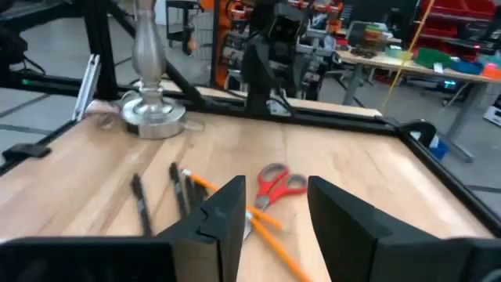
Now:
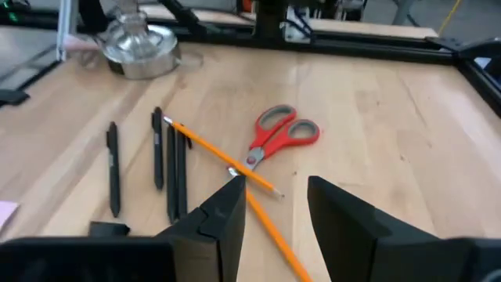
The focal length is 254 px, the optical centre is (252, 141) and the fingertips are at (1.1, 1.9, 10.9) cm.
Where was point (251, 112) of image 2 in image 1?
[252, 168]
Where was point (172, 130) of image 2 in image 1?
[189, 181]
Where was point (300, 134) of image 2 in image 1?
[295, 185]
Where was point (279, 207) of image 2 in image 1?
[287, 242]
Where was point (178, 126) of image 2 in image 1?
[195, 177]
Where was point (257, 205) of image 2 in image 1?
[272, 239]
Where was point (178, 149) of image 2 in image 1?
[197, 196]
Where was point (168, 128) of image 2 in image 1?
[186, 180]
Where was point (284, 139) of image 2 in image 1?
[283, 188]
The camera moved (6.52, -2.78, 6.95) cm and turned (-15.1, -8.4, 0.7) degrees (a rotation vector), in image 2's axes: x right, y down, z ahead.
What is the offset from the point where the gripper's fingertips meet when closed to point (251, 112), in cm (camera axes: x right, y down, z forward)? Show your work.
In image 1: (252, 168)
Lens distortion: small
With the camera's turn undone = (252, 168) rotated by (15.1, 8.4, -0.7) degrees = (290, 100)
Shift in x = 290 - 251 = 39 px
Pixels from centre = 290 - 252 = 38 px
Depth = (focal length · move right - pixels from centre · move ahead) / shift = (254 · 6.52 - 38 · 6.95) / 39 = (1656.08 - 264.1) / 39 = 1391.98 / 39 = 35.7 cm
Right of the camera = (x - centre x) · depth / focal length = (251 - 252) · 35.7 / 254 = -0.1 cm
Down from the camera = (y - centre y) · depth / focal length = (112 - 141) · 35.7 / 254 = -4.1 cm
Offset = (right, down, depth) - fingertips = (-0.1, -4.1, 35.7) - (1.1, 1.9, 10.9) = (-1.2, -6.0, 24.8) cm
Between the fingers? no
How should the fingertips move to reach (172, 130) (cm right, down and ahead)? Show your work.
In image 1: (189, 181)
Lens distortion: small
With the camera's turn undone = (189, 181) rotated by (15.1, 8.4, -0.7) degrees = (228, 114)
Shift in x = 228 - 172 = 56 px
Pixels from centre = 228 - 252 = -24 px
Depth = (focal length · move right - pixels from centre · move ahead) / shift = (254 · 6.52 - (-24) · 6.95) / 56 = (1656.08 - (-166.8)) / 56 = 1822.88 / 56 = 32.6 cm
Right of the camera = (x - centre x) · depth / focal length = (172 - 252) · 32.6 / 254 = -10.3 cm
Down from the camera = (y - centre y) · depth / focal length = (130 - 141) · 32.6 / 254 = -1.4 cm
Offset = (right, down, depth) - fingertips = (-10.3, -1.4, 32.6) - (1.1, 1.9, 10.9) = (-11.4, -3.3, 21.7) cm
Between the fingers? no
